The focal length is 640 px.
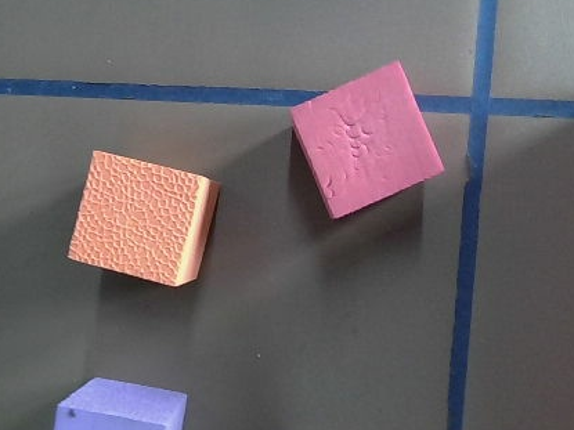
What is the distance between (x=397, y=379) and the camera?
0.383 meters

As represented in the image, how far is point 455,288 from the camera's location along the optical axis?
1.254 feet

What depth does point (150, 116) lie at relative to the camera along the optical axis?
391 mm

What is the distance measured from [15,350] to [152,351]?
0.088m

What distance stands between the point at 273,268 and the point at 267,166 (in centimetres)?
6.2

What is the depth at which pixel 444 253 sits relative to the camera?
38.2 centimetres

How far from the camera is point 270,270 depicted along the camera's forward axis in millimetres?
386

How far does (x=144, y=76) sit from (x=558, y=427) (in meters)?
0.323

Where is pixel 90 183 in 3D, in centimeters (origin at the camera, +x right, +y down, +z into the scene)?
(-10.3, -1.7, 33.1)

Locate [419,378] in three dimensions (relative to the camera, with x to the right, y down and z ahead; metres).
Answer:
(0.079, 0.097, 0.382)

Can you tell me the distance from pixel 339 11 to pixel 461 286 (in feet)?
0.584

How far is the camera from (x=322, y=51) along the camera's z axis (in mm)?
387

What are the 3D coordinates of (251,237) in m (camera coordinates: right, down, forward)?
(-0.022, 0.013, 0.387)

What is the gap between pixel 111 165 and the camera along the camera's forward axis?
33.1cm

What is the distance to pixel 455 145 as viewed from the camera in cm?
38.3

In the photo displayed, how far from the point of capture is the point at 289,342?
386mm

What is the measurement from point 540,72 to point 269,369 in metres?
0.236

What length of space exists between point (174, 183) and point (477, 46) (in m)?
0.195
